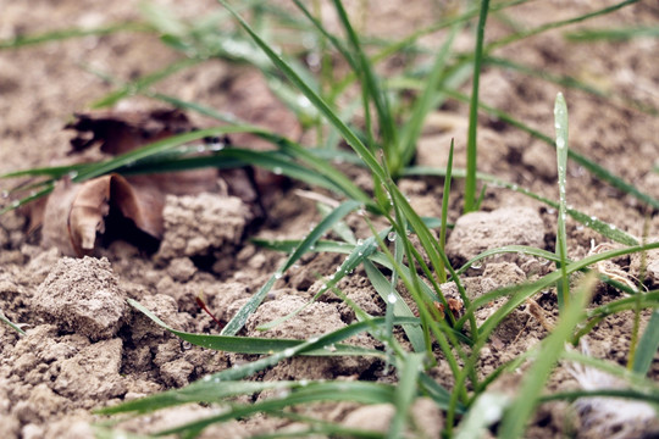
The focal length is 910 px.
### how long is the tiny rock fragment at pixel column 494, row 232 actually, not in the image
25 millimetres

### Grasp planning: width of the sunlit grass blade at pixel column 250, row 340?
3 millimetres

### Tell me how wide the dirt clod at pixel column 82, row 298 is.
21 millimetres

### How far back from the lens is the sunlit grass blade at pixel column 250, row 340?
204 millimetres

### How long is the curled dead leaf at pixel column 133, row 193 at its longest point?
69 millimetres

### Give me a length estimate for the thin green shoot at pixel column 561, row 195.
51 millimetres

